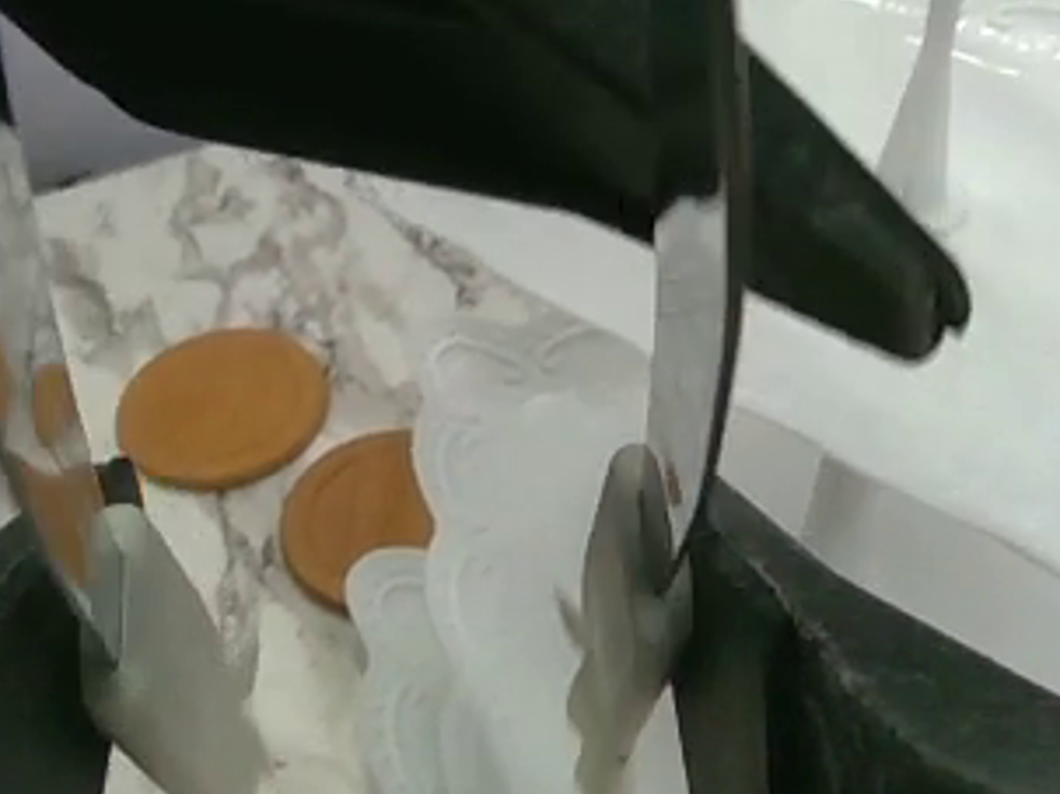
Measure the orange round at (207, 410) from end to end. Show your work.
Actual size ≈ 9.0 cm
Edge pixels: (120, 410), (327, 410)
Size in the image = 327 - 120 = 207 px
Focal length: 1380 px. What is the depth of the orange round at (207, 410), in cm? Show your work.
Distance from the camera = focal length × actual size / size in the image = 1380 × 9.0 / 207 = 60.0 cm
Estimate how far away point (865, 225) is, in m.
0.082
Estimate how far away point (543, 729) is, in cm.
31.6
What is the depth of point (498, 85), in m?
0.091
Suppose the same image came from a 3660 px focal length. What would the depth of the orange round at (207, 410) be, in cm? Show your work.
Distance from the camera = focal length × actual size / size in the image = 3660 × 9.0 / 207 = 159.1 cm
